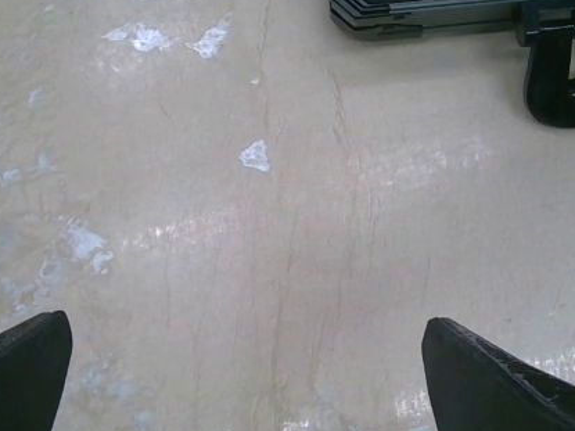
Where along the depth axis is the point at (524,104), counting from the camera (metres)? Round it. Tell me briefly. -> The depth is 0.33m.
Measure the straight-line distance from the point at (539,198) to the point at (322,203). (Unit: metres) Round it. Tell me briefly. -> I get 0.12m.
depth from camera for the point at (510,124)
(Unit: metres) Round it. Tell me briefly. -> It's about 0.33m away.
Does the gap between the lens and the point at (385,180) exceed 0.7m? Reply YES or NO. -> NO
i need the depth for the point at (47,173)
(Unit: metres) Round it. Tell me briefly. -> Roughly 0.34m.
